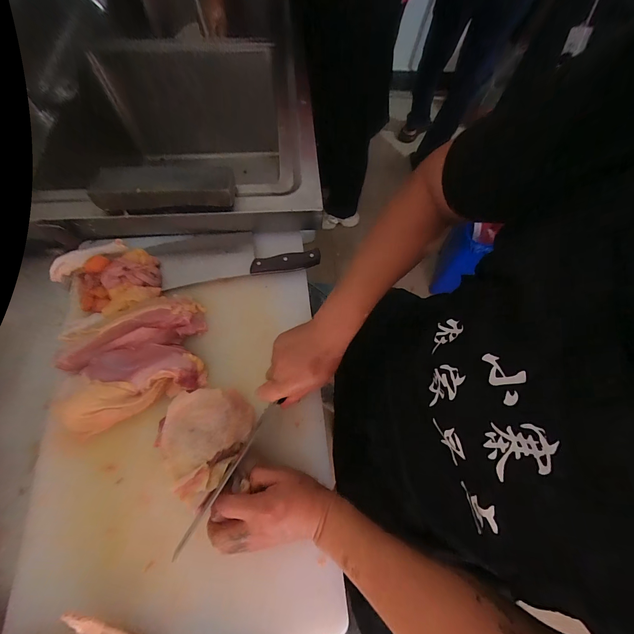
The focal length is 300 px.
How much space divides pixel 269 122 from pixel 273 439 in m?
0.922

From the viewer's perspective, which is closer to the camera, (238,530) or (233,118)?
(238,530)

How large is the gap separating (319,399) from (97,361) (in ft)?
1.061

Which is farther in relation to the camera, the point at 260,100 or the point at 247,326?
the point at 260,100

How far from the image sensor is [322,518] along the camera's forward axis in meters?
0.356

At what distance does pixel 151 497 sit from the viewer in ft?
1.361

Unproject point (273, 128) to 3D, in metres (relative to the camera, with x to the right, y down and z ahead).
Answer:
(-0.139, -0.595, 0.958)

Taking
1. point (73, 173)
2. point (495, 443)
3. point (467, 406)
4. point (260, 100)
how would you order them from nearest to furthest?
point (495, 443) → point (467, 406) → point (73, 173) → point (260, 100)

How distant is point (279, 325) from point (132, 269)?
0.856 feet

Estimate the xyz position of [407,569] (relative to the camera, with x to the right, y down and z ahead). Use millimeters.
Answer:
(89, 248, 298)

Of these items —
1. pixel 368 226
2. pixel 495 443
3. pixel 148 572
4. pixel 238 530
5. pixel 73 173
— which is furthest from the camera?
pixel 368 226

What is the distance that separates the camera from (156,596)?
0.369 metres

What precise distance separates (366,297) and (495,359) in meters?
0.196

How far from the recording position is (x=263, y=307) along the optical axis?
54.4cm

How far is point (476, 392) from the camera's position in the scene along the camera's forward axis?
26.1 centimetres

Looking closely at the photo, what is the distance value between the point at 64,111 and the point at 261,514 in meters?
0.964

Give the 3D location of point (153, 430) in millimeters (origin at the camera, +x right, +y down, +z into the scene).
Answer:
(-240, 167, 445)

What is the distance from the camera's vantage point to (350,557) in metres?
0.327

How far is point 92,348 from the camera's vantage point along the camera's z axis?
1.429 feet

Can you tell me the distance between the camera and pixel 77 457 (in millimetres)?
425

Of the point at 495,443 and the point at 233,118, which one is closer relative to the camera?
the point at 495,443

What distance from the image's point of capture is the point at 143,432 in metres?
0.442

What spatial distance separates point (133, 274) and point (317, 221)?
33.1 centimetres
